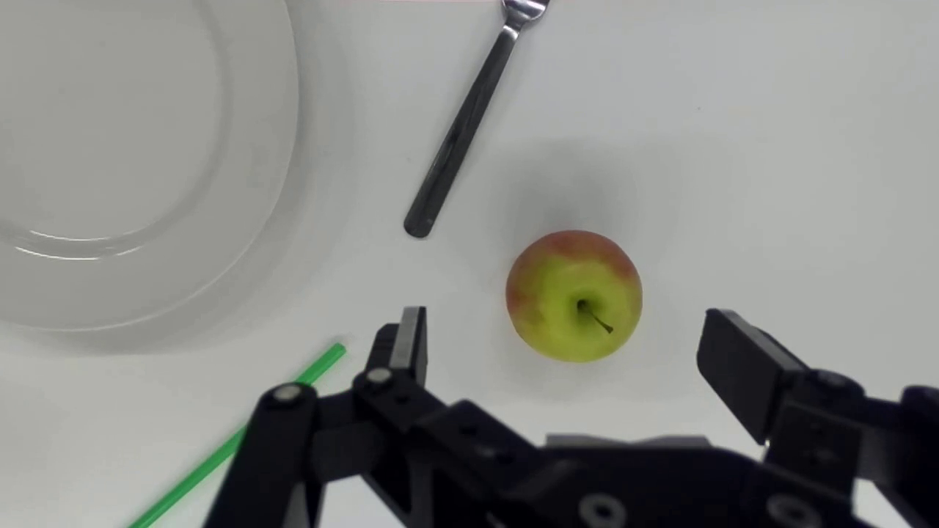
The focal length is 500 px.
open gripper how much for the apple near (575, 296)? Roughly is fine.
6 cm

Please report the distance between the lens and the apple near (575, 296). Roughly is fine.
24 cm

